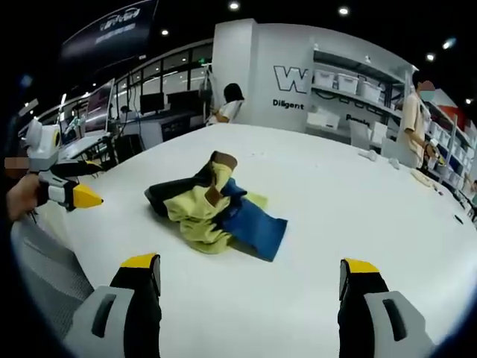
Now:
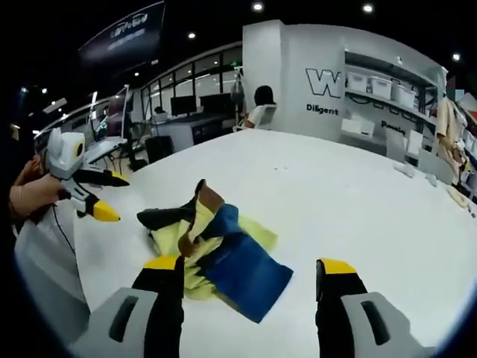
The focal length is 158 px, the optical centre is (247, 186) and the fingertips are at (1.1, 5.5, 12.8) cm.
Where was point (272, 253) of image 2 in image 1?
[267, 211]
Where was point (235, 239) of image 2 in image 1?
[237, 201]
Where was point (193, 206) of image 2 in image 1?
[206, 173]
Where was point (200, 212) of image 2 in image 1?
[224, 169]
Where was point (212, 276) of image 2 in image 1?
[229, 227]
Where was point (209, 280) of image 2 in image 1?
[226, 232]
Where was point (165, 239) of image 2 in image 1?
[185, 202]
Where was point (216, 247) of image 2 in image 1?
[227, 205]
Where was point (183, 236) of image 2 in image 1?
[209, 190]
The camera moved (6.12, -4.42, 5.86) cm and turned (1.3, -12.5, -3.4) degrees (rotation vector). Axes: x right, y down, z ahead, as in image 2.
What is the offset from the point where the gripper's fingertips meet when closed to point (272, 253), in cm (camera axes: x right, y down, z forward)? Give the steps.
In image 1: (267, 211)
Lens distortion: too large to triangulate
Estimated depth ≈ 22.8 cm
Right of the camera ≈ 4.0 cm
Down from the camera ≈ 10.5 cm
Offset = (right, down, depth) − fingertips = (4.0, 10.5, 22.8) − (1.1, 5.5, 12.8) = (2.9, 5.0, 10.0) cm
Between the fingers? no
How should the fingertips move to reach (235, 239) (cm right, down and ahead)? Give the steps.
In image 1: (237, 201)
Lens distortion: small
Without the rotation = (237, 201) rotated by (-1.3, 12.5, 3.4) degrees = (271, 205)
Shift in x = 271 − 235 = 36 px
Pixels from centre = 271 − 247 = 24 px
Depth = (focal length × move right − pixels from centre × move ahead) / shift = (158 × 6.12 − 24 × 5.86) / 36 = (966.96 − 140.64) / 36 = 826.32 / 36 = 23.0 cm
Right of the camera ≈ -1.8 cm
Down from the camera ≈ 8.0 cm
Offset = (right, down, depth) − fingertips = (-1.8, 8.0, 23.0) − (1.1, 5.5, 12.8) = (-2.9, 2.5, 10.2) cm
Between the fingers? no
